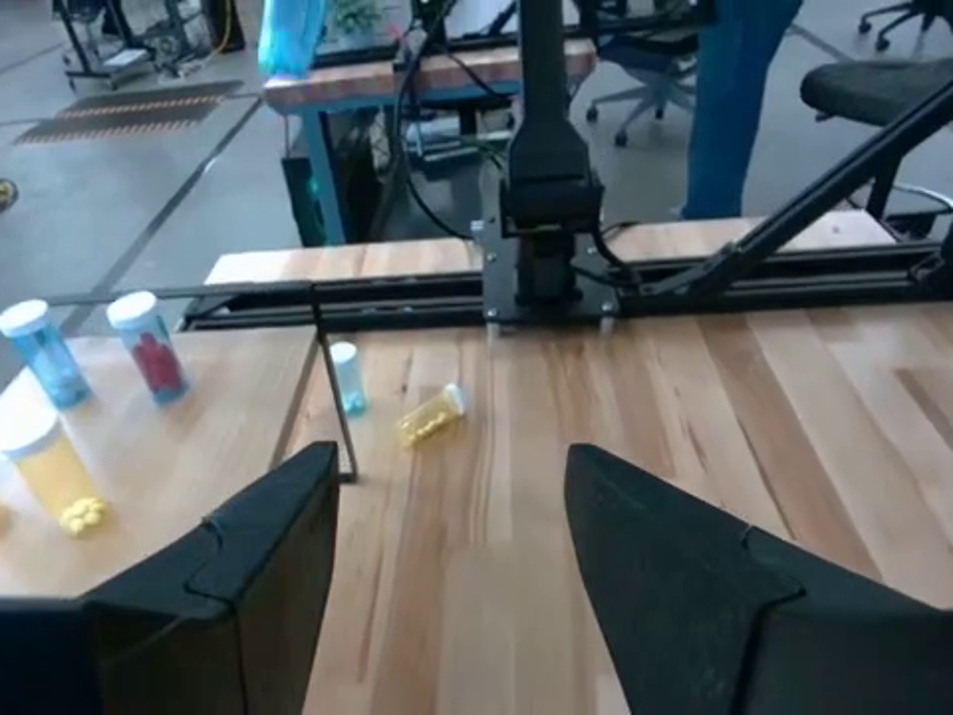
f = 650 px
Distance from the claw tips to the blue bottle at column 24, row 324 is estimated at 0.328 metres.
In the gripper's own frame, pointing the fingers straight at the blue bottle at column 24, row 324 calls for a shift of 0.220 metres left and 0.045 metres down.
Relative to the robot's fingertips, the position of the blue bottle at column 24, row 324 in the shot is higher.
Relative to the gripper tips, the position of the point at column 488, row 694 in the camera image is lower.
